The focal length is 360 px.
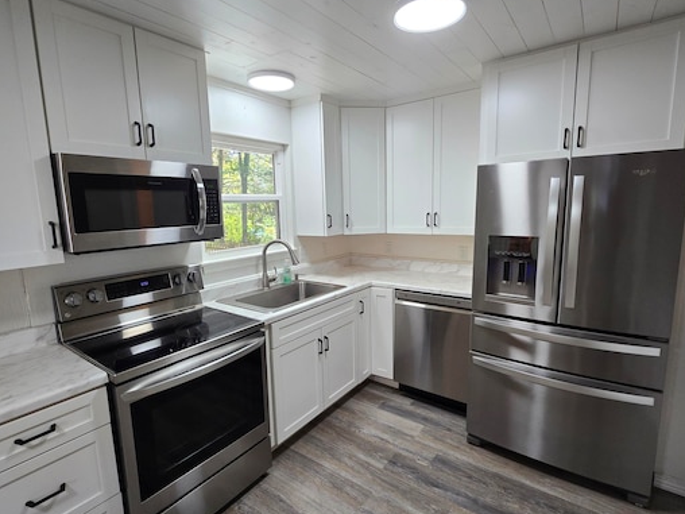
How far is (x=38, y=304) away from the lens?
1.66 m

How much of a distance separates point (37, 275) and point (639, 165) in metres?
2.86

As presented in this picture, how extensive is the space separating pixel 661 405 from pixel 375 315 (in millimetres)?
1738

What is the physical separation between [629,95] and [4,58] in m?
2.80

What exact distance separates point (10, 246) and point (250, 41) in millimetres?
1461

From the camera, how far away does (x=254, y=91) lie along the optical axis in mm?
2686

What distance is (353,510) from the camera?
73.2 inches

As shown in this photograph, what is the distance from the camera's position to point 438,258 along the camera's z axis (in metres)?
3.30

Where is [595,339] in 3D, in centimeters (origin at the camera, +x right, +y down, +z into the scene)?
(130, 43, 190)

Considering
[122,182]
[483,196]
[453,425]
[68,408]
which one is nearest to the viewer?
[68,408]

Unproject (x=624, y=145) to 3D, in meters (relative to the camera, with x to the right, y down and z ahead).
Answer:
(1.46, -0.58, 1.93)

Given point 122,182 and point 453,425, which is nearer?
point 122,182

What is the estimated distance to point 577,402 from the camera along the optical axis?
6.43 feet

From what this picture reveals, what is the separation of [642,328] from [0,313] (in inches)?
117

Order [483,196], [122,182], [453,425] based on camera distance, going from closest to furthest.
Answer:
[122,182] → [483,196] → [453,425]

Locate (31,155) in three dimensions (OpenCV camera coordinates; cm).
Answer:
(-126, -41, 143)

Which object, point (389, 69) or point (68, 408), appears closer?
point (68, 408)

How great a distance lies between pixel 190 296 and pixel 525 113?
231cm

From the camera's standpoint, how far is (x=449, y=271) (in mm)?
3206

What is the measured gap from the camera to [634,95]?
189cm

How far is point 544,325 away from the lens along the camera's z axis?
6.67ft

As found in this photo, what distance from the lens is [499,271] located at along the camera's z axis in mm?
2163

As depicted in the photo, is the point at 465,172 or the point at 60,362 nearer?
the point at 60,362
